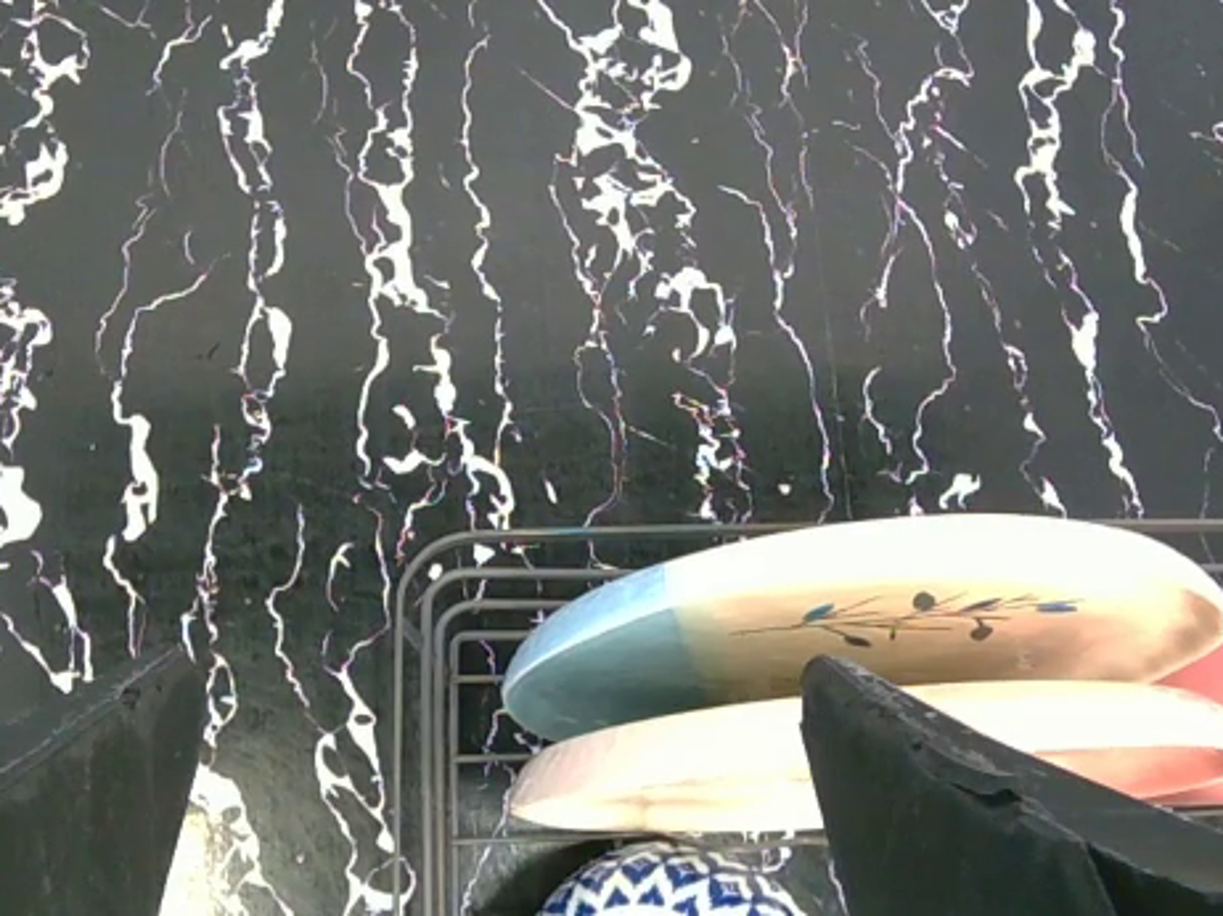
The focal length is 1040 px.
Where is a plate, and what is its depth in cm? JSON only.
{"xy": [943, 599], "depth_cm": 26.2}
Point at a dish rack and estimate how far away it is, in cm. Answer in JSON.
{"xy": [472, 877], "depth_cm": 39.8}
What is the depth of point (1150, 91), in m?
0.52
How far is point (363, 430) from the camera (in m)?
0.43
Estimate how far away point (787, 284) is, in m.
0.47
